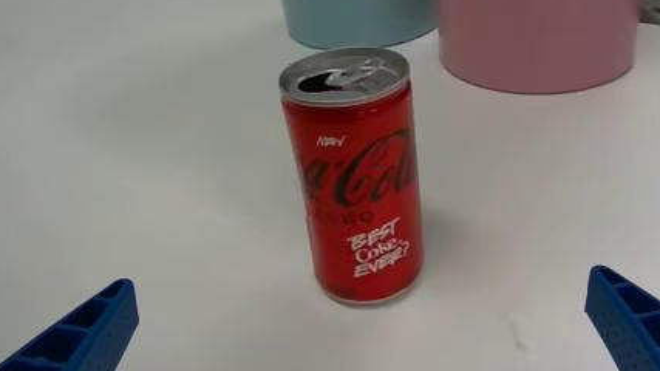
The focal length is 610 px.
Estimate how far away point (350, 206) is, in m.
0.24
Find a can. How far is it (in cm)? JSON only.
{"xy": [351, 176], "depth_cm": 23.3}
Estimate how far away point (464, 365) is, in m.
0.24
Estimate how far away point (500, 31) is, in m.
0.41
